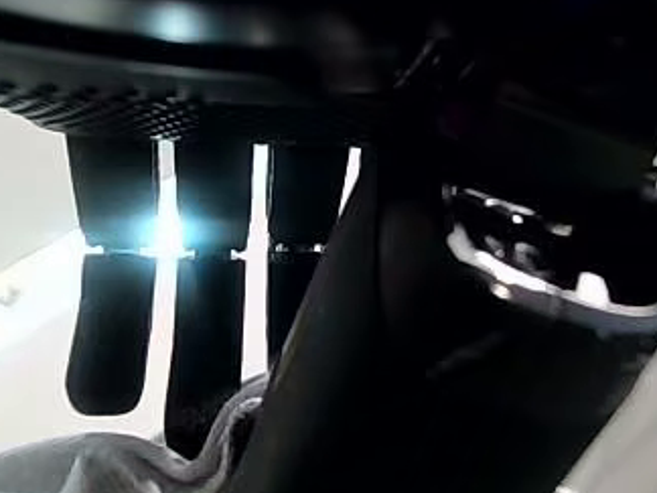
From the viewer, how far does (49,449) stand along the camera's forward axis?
0.120 meters

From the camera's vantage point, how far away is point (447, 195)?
2.74 inches

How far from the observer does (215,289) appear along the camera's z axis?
0.443ft

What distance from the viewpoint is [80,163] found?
0.390ft

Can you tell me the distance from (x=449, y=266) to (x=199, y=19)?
0.035 m

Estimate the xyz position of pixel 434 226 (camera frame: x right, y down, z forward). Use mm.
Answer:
(11, -2, 67)

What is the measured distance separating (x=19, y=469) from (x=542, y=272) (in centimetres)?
10.8

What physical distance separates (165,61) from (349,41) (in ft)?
0.062

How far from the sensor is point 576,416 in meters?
0.071

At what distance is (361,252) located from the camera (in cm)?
7.3

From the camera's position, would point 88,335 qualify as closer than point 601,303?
No

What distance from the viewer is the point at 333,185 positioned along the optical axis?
0.429 feet

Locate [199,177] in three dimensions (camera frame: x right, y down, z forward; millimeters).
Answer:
(-26, -14, 122)

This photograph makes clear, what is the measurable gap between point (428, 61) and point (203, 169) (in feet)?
0.223

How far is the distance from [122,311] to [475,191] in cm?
9.0

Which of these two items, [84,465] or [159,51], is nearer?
[159,51]

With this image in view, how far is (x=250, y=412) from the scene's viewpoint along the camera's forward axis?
0.350 feet

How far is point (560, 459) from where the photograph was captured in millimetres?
74

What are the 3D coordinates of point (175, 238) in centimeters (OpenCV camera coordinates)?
(-3.4, -0.2, 13.3)

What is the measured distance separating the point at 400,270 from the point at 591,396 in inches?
1.01
